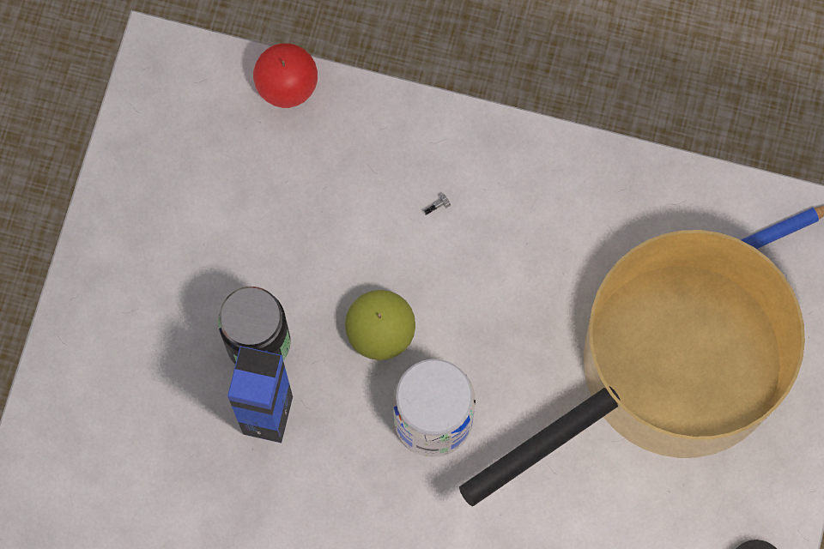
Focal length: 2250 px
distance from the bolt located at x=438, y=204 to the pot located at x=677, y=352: 0.3 metres
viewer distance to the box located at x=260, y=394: 2.0 metres
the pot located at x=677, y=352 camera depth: 2.2 metres
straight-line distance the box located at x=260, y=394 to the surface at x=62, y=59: 1.2 metres
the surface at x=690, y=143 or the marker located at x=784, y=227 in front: the marker located at x=784, y=227
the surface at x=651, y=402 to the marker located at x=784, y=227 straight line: 0.2 metres
